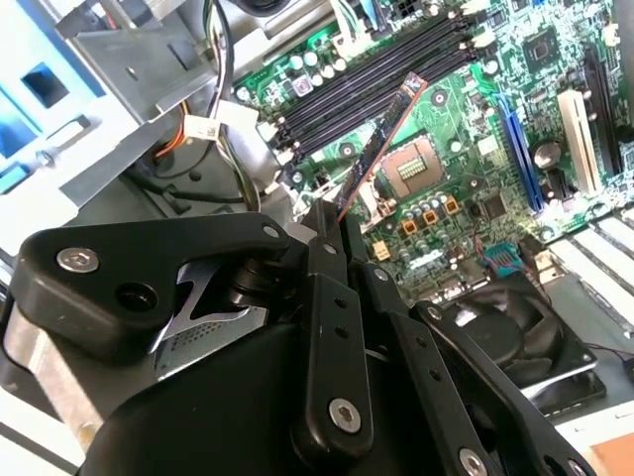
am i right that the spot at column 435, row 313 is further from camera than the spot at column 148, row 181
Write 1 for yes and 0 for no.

0

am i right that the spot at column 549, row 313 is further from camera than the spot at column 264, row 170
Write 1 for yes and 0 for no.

0

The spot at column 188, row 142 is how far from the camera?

298 millimeters

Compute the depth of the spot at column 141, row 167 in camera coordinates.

306 millimeters

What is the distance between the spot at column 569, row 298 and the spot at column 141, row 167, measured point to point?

340 millimeters

